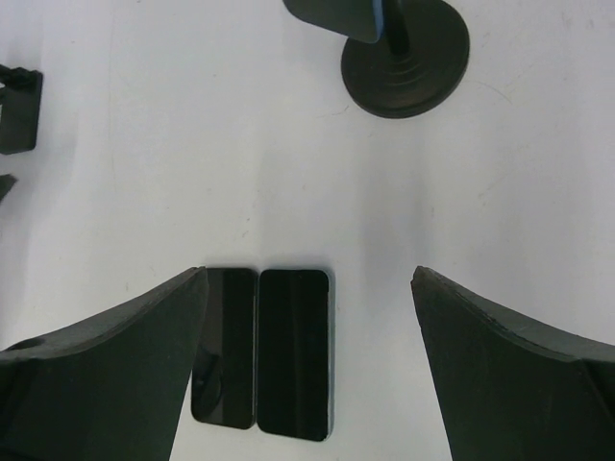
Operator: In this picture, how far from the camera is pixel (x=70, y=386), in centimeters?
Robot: 6.6 centimeters
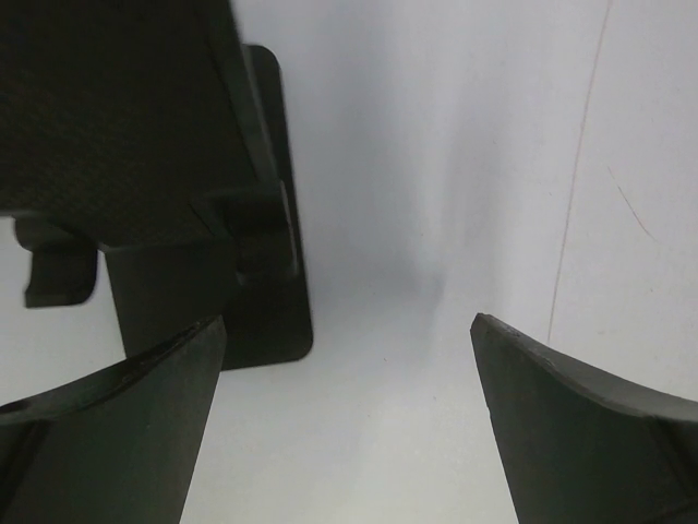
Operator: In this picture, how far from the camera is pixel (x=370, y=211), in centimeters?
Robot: 16.3 centimeters
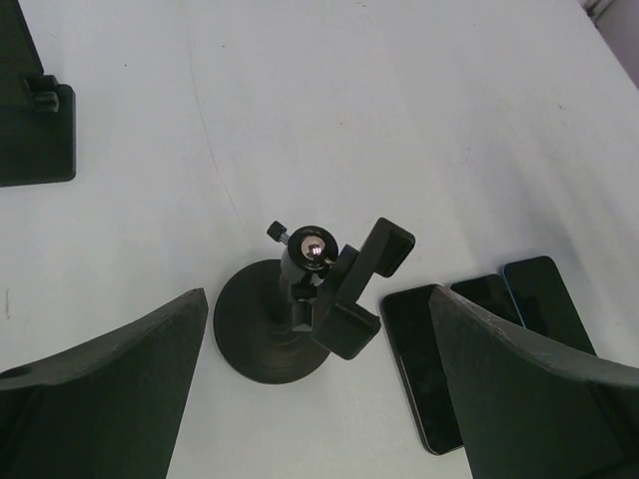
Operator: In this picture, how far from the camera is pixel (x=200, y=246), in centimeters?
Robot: 37.0 centimeters
